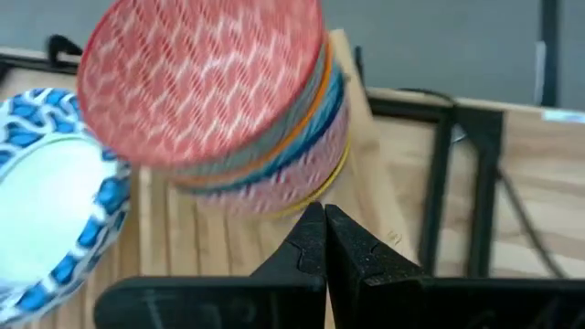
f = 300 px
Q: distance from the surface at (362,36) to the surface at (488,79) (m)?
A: Somewhere around 0.614 meters.
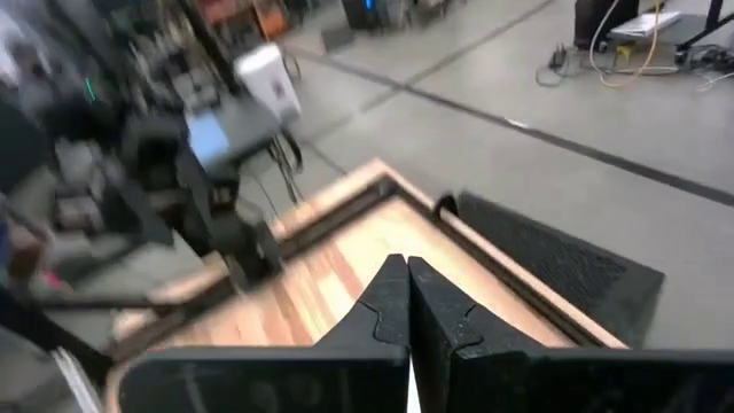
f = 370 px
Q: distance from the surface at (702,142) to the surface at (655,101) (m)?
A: Somewhere around 0.510 meters.
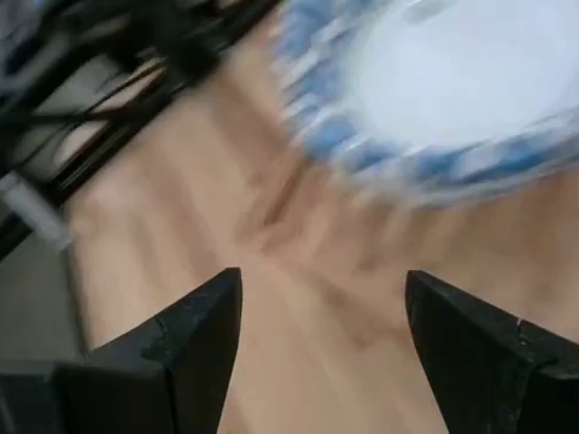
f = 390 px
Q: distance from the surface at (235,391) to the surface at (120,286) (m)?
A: Somewhere around 0.320 meters.
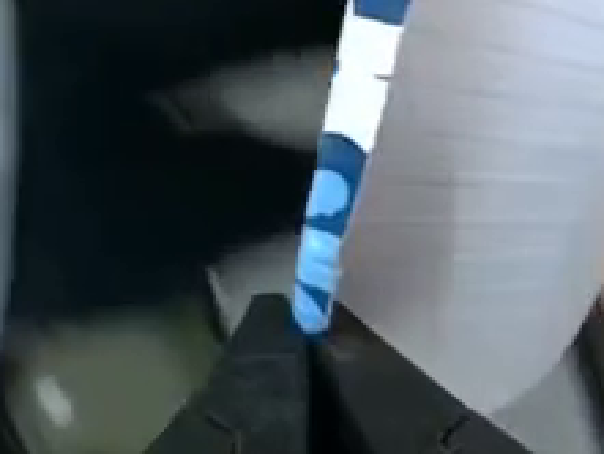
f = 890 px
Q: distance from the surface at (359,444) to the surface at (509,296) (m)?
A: Somewhere around 0.056 meters.
